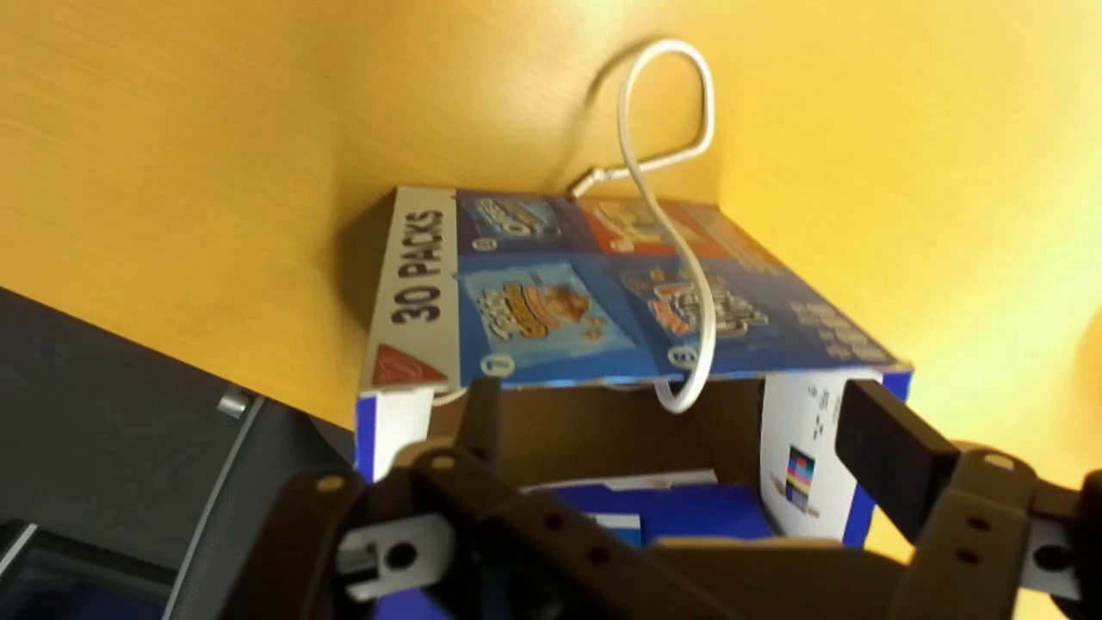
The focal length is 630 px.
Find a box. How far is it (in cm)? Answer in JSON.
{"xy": [537, 295], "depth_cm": 31.0}
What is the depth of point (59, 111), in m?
0.400
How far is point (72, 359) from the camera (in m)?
1.579
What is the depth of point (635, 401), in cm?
52.8
